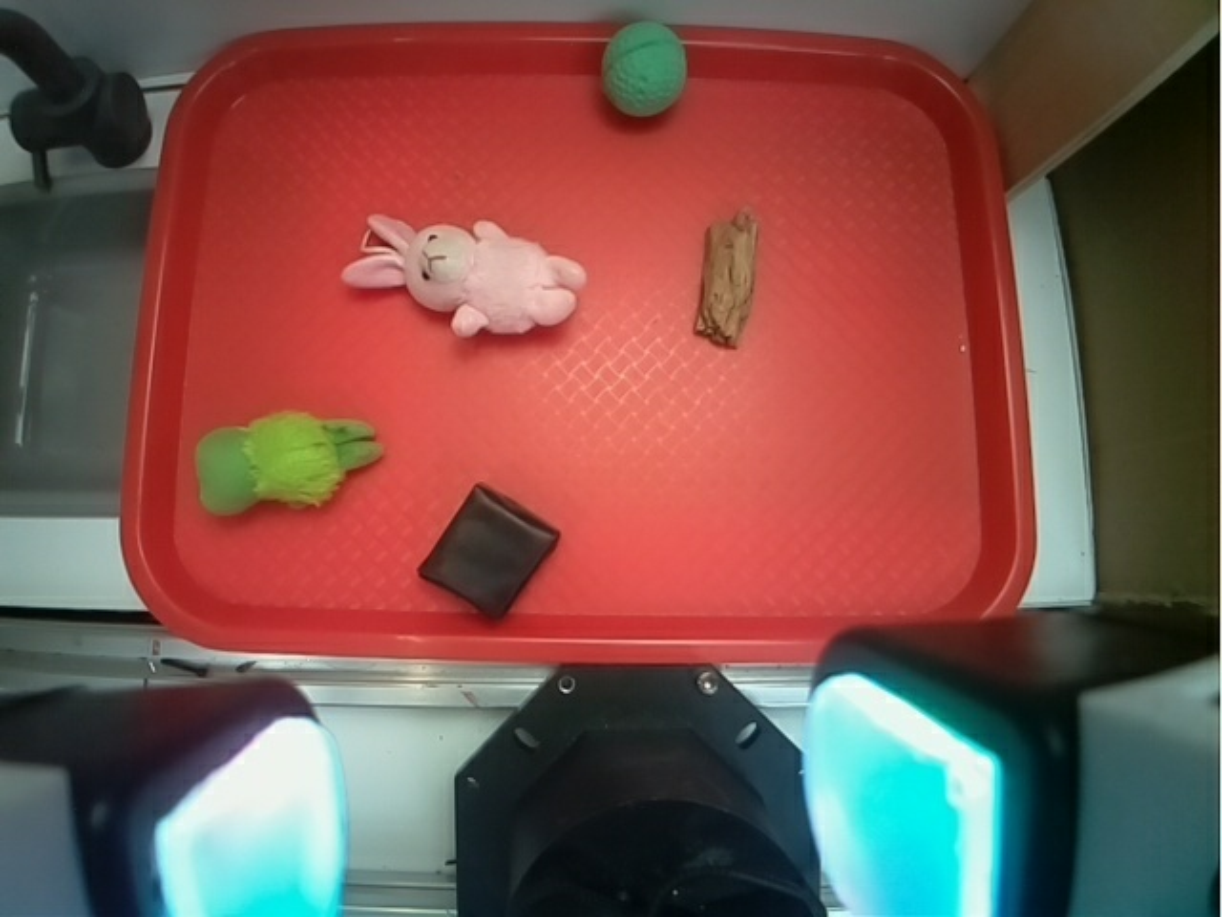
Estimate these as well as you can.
> Tell me the width of the green animal in the real world.
around 39 mm
> From end to end, how long is the green animal?
around 77 mm
